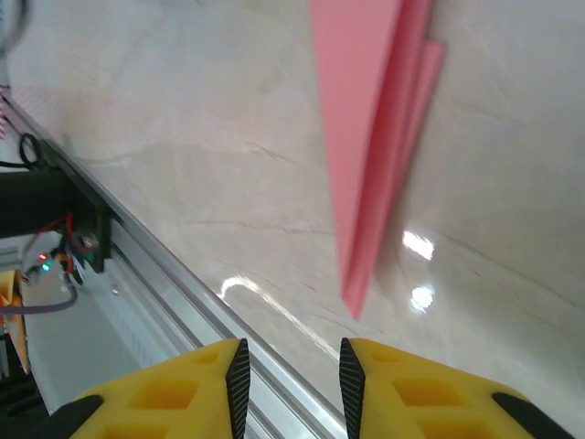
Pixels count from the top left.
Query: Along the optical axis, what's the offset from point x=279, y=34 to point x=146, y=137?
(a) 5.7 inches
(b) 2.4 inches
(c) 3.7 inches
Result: c
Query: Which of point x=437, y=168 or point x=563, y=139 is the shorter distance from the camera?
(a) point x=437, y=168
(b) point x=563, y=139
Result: b
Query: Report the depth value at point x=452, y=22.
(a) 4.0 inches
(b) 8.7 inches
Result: a
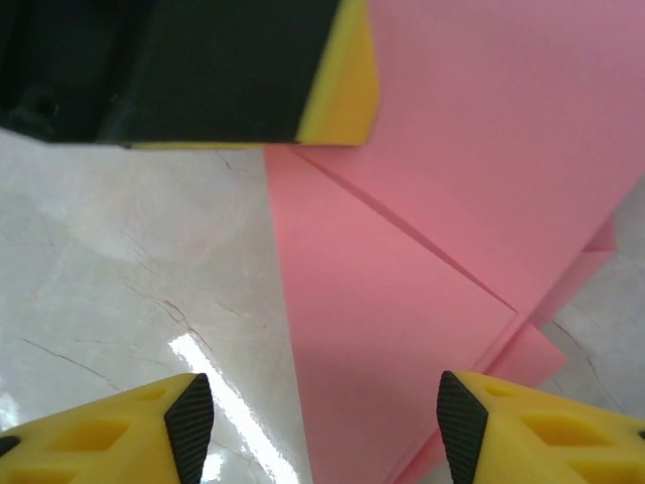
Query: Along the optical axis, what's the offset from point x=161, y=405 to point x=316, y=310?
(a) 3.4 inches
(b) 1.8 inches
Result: b
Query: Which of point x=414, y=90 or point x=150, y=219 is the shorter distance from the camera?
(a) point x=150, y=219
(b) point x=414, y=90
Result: b
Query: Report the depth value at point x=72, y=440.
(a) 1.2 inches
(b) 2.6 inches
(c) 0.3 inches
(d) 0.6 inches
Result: b
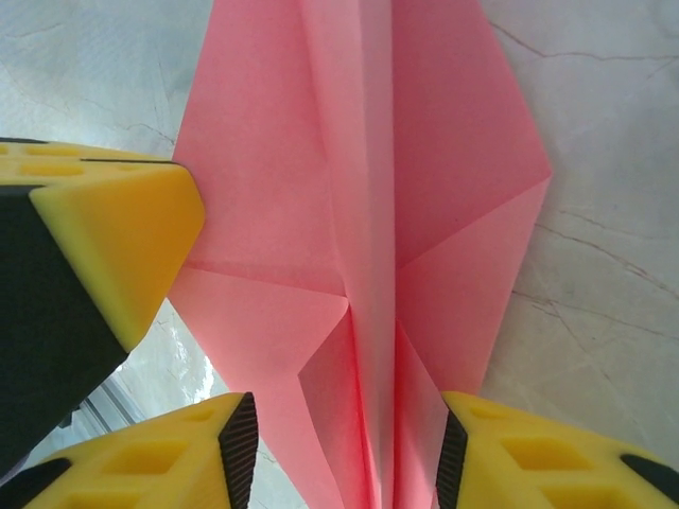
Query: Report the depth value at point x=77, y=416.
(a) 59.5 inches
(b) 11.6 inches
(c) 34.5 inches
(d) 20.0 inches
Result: b
